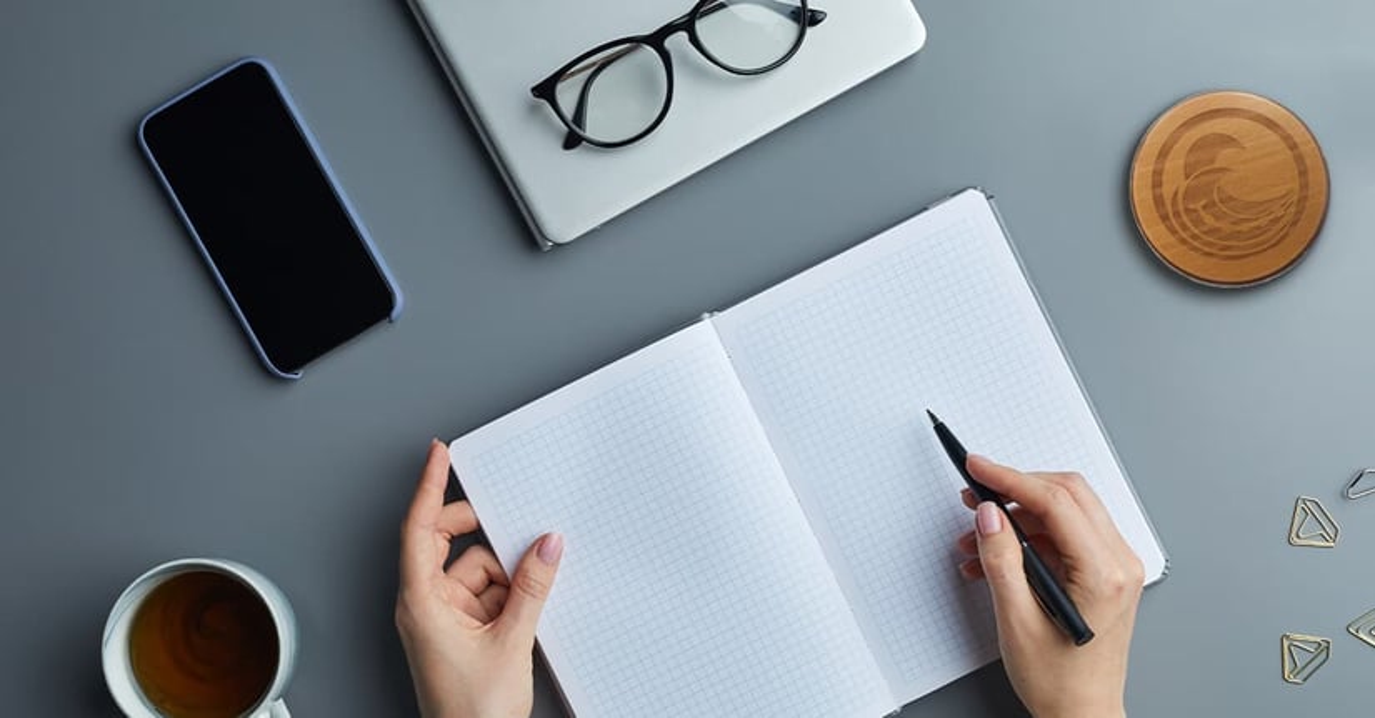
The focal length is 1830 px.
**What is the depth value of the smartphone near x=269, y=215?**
The distance between the lens and the smartphone near x=269, y=215 is 90.3 centimetres.

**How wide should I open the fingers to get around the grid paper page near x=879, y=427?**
Edge to edge, the grid paper page near x=879, y=427 spans 15.3 centimetres.

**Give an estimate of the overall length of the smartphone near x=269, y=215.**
Tip to tip, the smartphone near x=269, y=215 measures about 14.5 centimetres.

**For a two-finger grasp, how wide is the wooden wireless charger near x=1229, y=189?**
The physical width of the wooden wireless charger near x=1229, y=189 comes out to 9.8 centimetres.

